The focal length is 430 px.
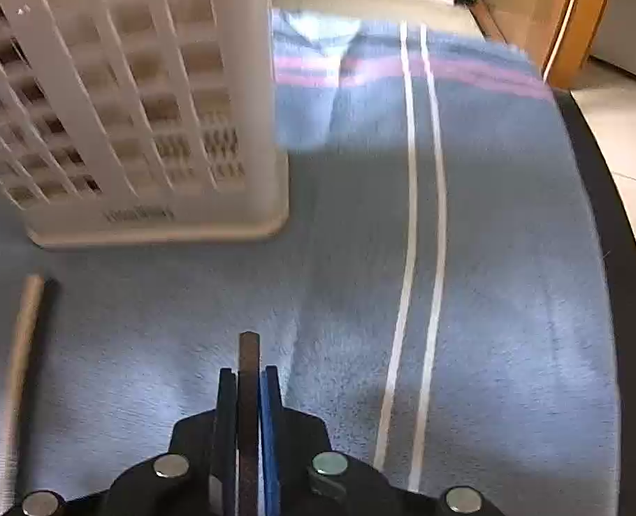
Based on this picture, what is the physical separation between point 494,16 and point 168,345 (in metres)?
1.442

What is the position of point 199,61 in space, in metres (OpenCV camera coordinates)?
(-0.034, -0.061, 0.118)

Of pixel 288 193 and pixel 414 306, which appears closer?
pixel 414 306

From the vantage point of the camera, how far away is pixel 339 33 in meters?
0.265

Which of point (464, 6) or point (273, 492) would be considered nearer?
point (273, 492)

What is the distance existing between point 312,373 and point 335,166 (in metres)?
0.105

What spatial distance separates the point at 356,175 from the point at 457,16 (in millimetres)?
1390

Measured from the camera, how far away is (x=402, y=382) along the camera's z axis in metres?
0.157

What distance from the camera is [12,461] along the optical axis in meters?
0.128

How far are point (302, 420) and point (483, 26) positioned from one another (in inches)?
58.99

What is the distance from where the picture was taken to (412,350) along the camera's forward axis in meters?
0.164

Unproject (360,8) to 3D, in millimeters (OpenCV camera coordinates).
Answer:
(165, -800, 1217)

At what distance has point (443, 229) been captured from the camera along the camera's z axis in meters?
0.189

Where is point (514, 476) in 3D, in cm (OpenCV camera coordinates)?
(7.5, 7.8, 13.2)

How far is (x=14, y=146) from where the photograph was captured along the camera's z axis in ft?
0.444

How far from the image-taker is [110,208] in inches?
6.82

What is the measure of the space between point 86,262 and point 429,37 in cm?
25.5

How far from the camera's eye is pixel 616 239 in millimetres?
776

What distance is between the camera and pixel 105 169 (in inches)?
6.03

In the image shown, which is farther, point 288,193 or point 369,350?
point 288,193

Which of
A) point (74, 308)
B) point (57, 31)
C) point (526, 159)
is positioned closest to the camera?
point (57, 31)

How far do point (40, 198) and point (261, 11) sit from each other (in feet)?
0.422

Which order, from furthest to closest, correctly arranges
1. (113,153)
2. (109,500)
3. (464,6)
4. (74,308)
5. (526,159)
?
(464,6) → (526,159) → (74,308) → (113,153) → (109,500)
